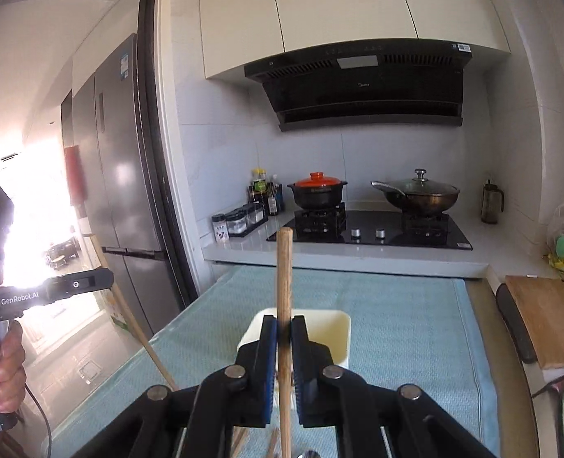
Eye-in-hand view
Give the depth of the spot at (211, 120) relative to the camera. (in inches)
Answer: ~39.4 in
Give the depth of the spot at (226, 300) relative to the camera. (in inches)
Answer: ~26.9 in
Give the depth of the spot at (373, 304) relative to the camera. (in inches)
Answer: ~22.8 in
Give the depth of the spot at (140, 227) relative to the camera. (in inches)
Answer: ~40.2 in
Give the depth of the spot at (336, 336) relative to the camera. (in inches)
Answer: ~14.4 in
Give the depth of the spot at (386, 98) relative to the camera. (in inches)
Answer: ~35.4 in
